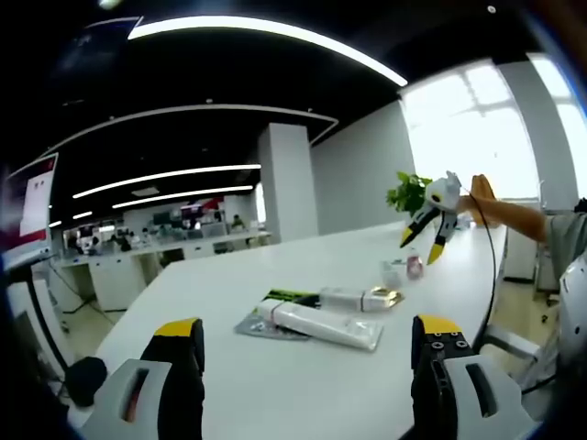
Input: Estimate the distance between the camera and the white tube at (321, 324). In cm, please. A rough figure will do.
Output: Somewhere near 23 centimetres.
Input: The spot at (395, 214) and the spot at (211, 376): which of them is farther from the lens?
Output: The spot at (395, 214) is deeper.
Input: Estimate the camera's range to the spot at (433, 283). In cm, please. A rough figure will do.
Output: 32 centimetres or so.
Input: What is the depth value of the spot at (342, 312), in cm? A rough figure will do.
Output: The depth is 29 centimetres.
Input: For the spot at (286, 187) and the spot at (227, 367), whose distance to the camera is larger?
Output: The spot at (286, 187) is the farther one.
